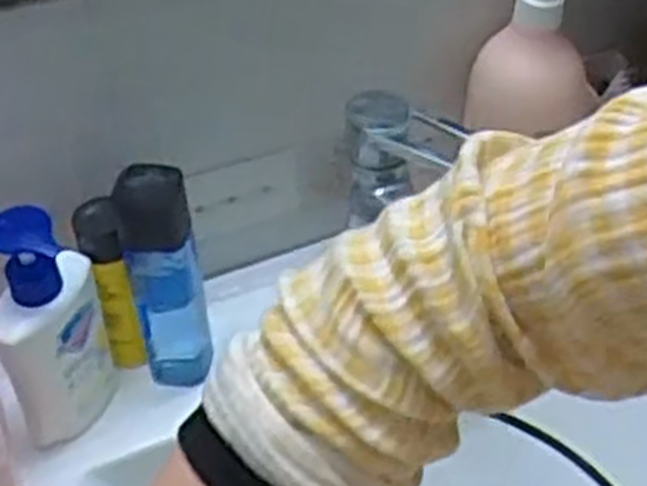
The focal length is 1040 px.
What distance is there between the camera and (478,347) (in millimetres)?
358

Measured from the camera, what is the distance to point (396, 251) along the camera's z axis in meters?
0.37

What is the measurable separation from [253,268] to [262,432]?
42.1 centimetres

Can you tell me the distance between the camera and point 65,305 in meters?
0.62

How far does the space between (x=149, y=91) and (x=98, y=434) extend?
0.743ft

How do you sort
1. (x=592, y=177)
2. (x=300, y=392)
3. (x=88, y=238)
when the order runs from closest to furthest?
(x=592, y=177) → (x=300, y=392) → (x=88, y=238)

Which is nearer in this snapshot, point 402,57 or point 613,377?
point 613,377

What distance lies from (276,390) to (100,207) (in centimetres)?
30.3

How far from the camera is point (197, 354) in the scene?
2.307 ft

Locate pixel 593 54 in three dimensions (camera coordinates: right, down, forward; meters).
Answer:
(0.210, -0.146, 0.789)

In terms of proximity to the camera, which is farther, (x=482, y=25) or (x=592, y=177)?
(x=482, y=25)

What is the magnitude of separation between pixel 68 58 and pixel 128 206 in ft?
0.30

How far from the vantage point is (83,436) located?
674mm

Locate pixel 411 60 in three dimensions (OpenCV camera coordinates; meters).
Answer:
(0.062, -0.127, 0.713)

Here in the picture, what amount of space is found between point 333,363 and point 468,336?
48mm

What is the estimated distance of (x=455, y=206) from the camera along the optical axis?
356mm

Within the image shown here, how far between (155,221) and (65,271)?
72 mm

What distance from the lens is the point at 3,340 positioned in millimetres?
604

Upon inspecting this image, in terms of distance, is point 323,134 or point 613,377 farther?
point 323,134

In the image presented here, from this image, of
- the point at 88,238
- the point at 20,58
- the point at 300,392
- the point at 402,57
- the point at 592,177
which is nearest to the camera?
the point at 592,177

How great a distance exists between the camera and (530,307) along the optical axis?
351mm

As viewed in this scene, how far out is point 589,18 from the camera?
29.64 inches

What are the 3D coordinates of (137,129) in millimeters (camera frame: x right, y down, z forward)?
(-117, -72, 655)
